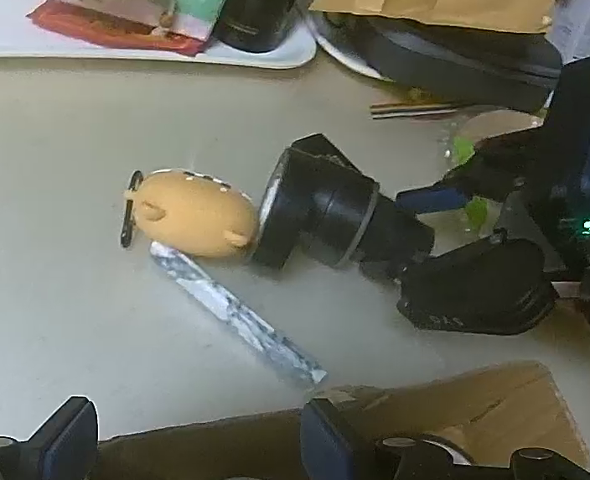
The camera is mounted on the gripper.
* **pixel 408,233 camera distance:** 15 inches
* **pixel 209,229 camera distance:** 13 inches
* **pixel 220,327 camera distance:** 13 inches
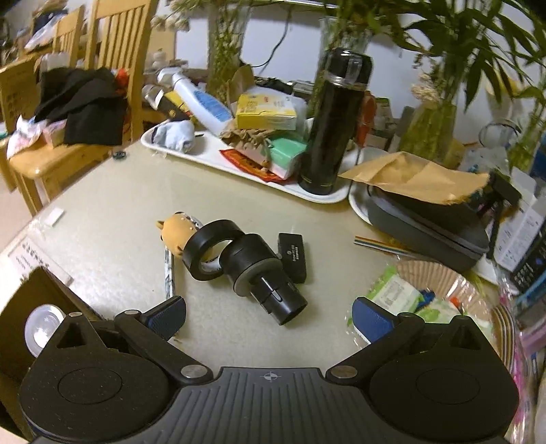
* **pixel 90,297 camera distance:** 10 inches
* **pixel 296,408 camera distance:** 2 inches
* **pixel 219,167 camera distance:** 16 inches
